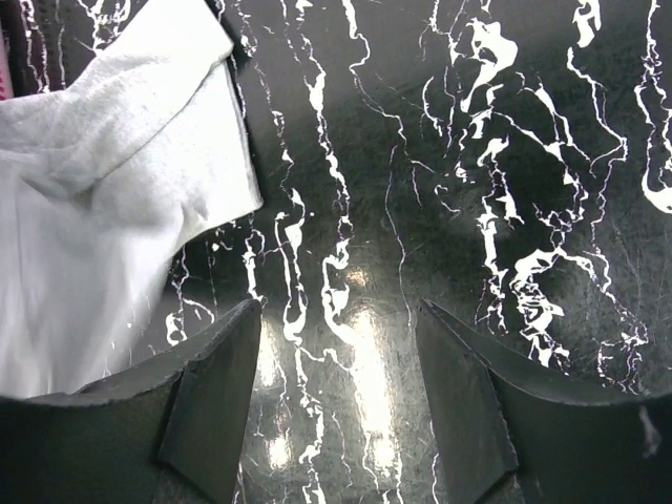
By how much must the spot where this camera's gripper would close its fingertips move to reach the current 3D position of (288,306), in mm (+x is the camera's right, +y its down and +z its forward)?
(-40, 21, 183)

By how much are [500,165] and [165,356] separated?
236 millimetres

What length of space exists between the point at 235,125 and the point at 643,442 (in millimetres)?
341

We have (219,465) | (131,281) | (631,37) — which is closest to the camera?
(219,465)

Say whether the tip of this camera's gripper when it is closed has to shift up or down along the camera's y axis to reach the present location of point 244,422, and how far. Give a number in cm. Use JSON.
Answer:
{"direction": "down", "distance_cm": 3.1}

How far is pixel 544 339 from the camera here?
258 mm

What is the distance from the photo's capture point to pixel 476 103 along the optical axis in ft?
0.87

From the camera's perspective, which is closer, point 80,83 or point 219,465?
point 219,465

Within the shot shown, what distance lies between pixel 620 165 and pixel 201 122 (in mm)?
309

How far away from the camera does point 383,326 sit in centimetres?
30.1

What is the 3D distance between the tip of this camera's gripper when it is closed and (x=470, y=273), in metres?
0.15

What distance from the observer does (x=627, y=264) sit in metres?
0.24

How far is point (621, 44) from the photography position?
233mm

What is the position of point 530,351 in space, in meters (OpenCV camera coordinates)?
(0.122, 0.061, 0.262)

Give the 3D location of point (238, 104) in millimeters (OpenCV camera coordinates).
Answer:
(-85, -127, 342)

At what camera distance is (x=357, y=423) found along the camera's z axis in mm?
314

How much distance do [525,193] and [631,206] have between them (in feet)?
0.19

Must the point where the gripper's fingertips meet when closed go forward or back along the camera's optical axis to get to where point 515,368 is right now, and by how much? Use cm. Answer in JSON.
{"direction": "back", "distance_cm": 6.4}

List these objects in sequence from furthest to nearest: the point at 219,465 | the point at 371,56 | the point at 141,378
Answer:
the point at 371,56, the point at 219,465, the point at 141,378

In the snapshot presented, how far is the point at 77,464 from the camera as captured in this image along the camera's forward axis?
0.05 meters

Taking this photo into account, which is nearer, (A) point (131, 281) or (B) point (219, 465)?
(B) point (219, 465)

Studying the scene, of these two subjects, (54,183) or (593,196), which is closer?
(593,196)

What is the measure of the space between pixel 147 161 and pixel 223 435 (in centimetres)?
32.4

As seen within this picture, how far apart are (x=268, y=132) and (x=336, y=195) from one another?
80 mm

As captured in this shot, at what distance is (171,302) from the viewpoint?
15.09 inches

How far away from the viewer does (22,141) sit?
1.247 feet

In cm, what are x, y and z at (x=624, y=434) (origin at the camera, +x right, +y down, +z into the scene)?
(3.1, 2.0, 4.5)
